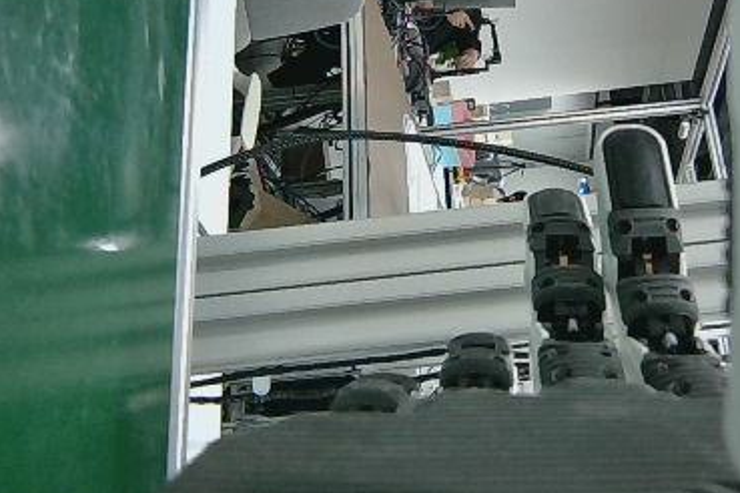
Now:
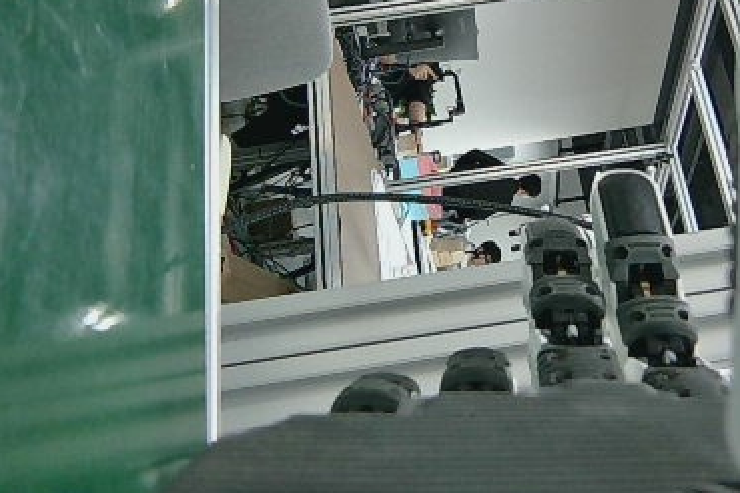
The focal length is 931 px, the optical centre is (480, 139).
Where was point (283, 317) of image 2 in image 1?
[279, 250]
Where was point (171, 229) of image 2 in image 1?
[147, 153]
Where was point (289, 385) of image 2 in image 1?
[283, 318]
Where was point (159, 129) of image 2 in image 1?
[137, 52]
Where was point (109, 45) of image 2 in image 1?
out of view
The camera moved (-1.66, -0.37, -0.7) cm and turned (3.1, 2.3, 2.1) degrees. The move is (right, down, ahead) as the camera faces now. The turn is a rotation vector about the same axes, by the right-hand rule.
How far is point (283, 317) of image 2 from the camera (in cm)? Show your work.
Same point in image 1: (279, 250)
Lens distortion: small
Without the rotation = (279, 250) rotated by (-3.1, -2.3, -2.1) degrees = (243, 311)
Shift in x = 243 - 283 = -40 px
Pixels from centre = 243 - 480 = -237 px
Depth = (focal length * move right - pixels from centre * move ahead) / shift = (931 * (-1.66) - (-237) * (-0.7)) / (-40) = (-1545.46 - 165.9) / (-40) = -1711.36 / (-40) = 42.8 cm
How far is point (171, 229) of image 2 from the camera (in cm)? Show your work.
Same point in image 1: (147, 153)
Lens distortion: small
Without the rotation = (147, 153) rotated by (-3.1, -2.3, -2.1) degrees = (105, 217)
Shift in x = 105 - 171 = -66 px
Pixels from centre = 105 - 480 = -375 px
Depth = (focal length * move right - pixels from centre * move ahead) / shift = (931 * (-1.66) - (-375) * (-0.7)) / (-66) = (-1545.46 - 262.5) / (-66) = -1807.96 / (-66) = 27.4 cm
